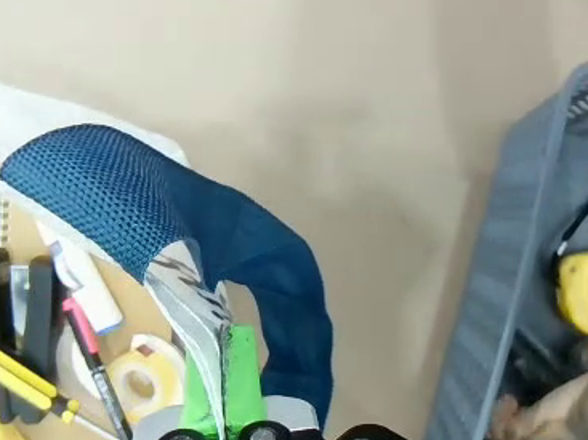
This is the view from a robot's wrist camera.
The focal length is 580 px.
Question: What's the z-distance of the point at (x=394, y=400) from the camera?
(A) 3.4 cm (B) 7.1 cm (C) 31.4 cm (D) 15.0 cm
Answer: (C) 31.4 cm

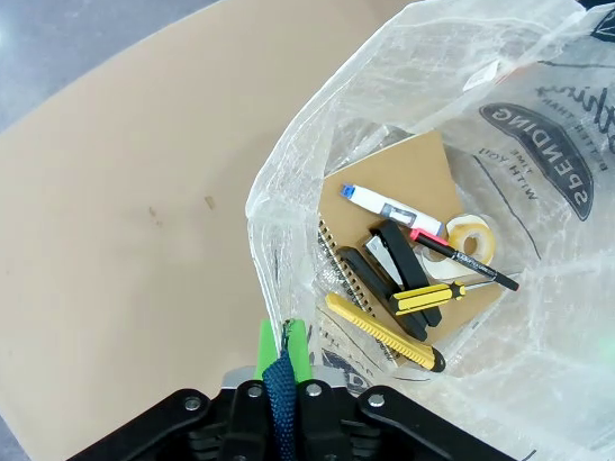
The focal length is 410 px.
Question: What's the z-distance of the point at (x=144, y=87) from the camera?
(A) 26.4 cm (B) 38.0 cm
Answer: (B) 38.0 cm

